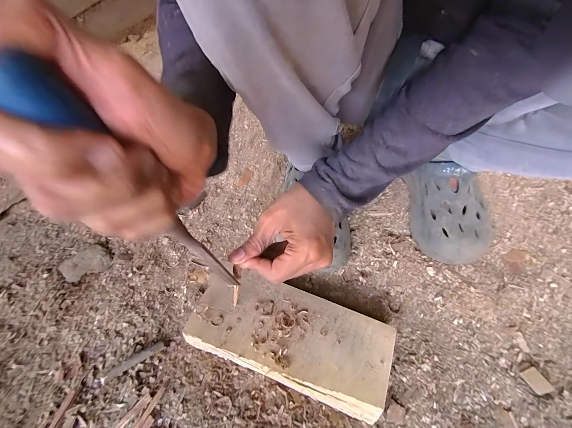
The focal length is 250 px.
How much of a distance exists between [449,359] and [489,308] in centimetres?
10.1

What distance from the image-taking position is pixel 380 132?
0.252 meters

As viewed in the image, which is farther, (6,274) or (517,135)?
(6,274)

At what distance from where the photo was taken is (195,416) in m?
0.298

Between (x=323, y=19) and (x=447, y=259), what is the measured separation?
36.7 centimetres

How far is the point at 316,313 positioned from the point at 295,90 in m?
0.269

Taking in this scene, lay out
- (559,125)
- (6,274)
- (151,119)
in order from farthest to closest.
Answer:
(6,274), (559,125), (151,119)

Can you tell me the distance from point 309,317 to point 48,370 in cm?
35.4

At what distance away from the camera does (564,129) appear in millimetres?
253

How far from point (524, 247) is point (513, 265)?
0.166 feet

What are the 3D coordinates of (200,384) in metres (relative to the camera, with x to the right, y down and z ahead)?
(-0.108, 0.218, 0.318)

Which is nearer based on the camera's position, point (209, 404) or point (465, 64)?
point (465, 64)

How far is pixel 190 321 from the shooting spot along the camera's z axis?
13.17 inches

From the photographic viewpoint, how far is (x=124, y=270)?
0.406 meters

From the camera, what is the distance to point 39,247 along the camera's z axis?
1.497ft

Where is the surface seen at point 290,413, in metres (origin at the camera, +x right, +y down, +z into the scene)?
(0.006, 0.236, 0.295)

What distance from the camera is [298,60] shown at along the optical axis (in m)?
0.173

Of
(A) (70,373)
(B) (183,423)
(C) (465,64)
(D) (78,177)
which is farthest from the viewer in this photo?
(A) (70,373)

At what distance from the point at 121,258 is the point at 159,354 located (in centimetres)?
17.4

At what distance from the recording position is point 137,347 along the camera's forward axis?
1.126 ft

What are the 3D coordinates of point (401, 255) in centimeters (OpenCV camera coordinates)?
(18.7, 6.7, 40.5)

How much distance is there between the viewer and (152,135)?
12.9 centimetres

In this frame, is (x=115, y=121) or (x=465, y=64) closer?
(x=115, y=121)
